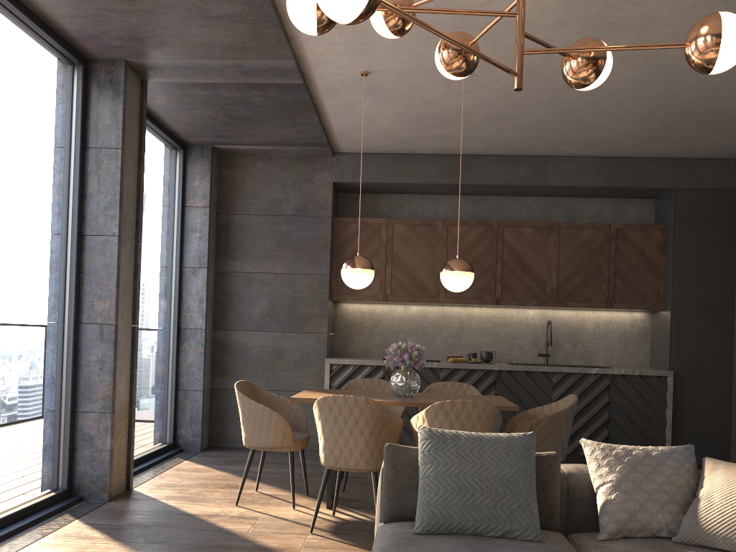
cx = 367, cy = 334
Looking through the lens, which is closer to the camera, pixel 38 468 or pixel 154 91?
pixel 38 468

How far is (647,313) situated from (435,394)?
325cm

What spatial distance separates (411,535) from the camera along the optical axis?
256 cm

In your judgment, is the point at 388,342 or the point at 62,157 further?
the point at 388,342

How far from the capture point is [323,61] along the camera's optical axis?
435 centimetres

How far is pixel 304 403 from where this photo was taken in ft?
21.2

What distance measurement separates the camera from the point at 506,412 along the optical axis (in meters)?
6.27

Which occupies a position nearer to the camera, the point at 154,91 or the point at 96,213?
the point at 96,213

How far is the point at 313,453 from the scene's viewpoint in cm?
637

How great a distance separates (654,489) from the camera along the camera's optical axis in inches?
105

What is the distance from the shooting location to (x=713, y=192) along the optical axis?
20.4 feet

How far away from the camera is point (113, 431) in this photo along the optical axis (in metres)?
4.33

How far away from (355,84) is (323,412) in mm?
2536

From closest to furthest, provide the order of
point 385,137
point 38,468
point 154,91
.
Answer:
point 38,468
point 154,91
point 385,137

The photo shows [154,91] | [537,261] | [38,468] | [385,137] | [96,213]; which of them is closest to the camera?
[38,468]

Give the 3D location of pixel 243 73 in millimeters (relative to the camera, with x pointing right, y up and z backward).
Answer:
(-881, 1840, -4484)

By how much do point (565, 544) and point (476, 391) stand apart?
259 centimetres

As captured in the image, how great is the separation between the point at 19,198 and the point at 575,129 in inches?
172

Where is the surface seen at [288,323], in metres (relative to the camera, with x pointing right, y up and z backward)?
(-0.81, 0.11, -6.49)

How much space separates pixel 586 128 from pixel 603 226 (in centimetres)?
126

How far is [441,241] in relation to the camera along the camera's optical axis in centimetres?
654

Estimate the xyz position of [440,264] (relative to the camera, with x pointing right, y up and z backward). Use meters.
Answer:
(0.75, 0.72, -6.53)

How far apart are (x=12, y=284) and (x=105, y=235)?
0.80 meters
